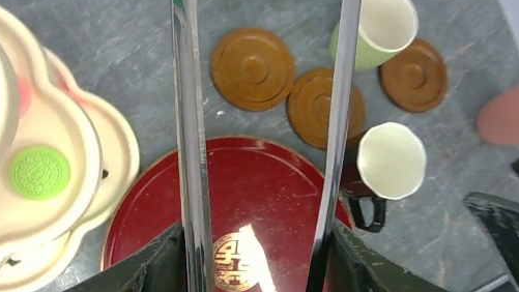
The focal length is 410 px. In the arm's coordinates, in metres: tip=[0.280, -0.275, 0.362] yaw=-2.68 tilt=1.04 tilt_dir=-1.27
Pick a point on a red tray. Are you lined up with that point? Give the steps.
Red tray: pixel (266, 190)
Spot straight below the gripper: (184, 239)
Offset right in the image ≈ 0.100 m
Offset up in the image ≈ 0.061 m
Image right, in the arm's axes = (cos(yaw), sin(yaw)) = (cos(-2.68), sin(-2.68)) = (-0.895, -0.445)
Image up, in the arm's axes = (-sin(yaw), cos(yaw)) = (0.445, -0.895)
Move = offset right × image right + offset up × image up = 0.100 × (-0.895, -0.445) + 0.061 × (0.445, -0.895) = (-0.062, -0.099) m
Goal = tip + move = (0.280, -0.275) + (-0.062, -0.099) = (0.218, -0.374) m
Distance to move = √((-0.062)² + (-0.099)²) = 0.117 m
Lined up (within 0.02 m)? 0.117 ≥ 0.02, so no
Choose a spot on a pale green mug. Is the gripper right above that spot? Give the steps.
Pale green mug: pixel (387, 13)
Spot straight below the gripper: (184, 239)
Offset right in the image ≈ 0.237 m
Offset up in the image ≈ 0.276 m
Image right, in the arm's axes = (cos(yaw), sin(yaw)) = (cos(-2.68), sin(-2.68)) = (-0.895, -0.445)
Image up, in the arm's axes = (-sin(yaw), cos(yaw)) = (0.445, -0.895)
Move = offset right × image right + offset up × image up = 0.237 × (-0.895, -0.445) + 0.276 × (0.445, -0.895) = (-0.089, -0.352) m
Goal = tip + move = (0.280, -0.275) + (-0.089, -0.352) = (0.191, -0.627) m
Distance to move = √((-0.089)² + (-0.352)²) = 0.363 m
Lined up (within 0.02 m)? 0.363 ≥ 0.02, so no
